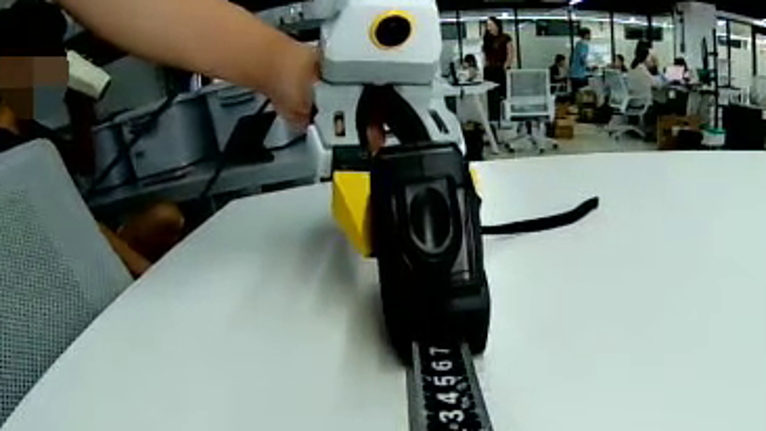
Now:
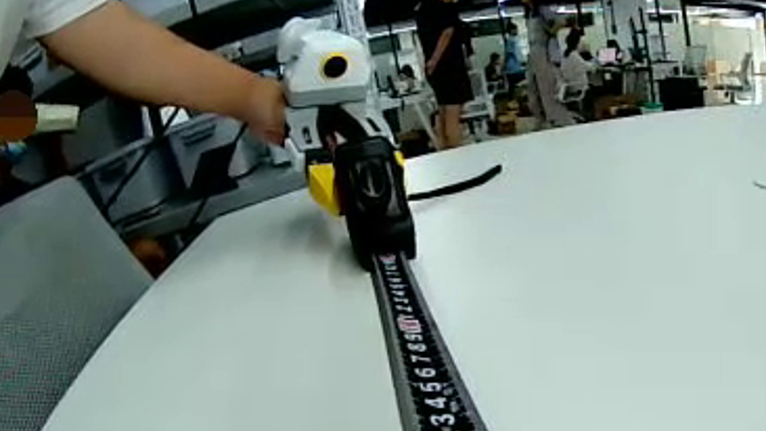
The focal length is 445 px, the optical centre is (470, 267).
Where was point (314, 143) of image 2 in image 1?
[349, 137]
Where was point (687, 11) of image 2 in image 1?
[756, 39]
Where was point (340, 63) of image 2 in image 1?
[400, 27]
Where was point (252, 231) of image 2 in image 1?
[263, 231]
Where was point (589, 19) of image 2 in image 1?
[658, 34]
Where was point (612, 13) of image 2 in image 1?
[682, 31]
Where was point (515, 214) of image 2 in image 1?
[632, 289]
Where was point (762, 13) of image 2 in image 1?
out of view
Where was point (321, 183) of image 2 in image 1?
[347, 201]
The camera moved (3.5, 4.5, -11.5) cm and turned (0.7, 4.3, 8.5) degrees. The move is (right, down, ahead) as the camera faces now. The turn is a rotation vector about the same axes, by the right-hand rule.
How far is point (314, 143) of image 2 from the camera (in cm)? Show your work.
Match in image 1: (349, 137)
Lens distortion: too large to triangulate
Estimated depth ≈ 36.7 cm
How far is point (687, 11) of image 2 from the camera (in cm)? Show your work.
Match in image 1: (756, 39)
Lens distortion: too large to triangulate
Estimated depth ≈ 475.3 cm
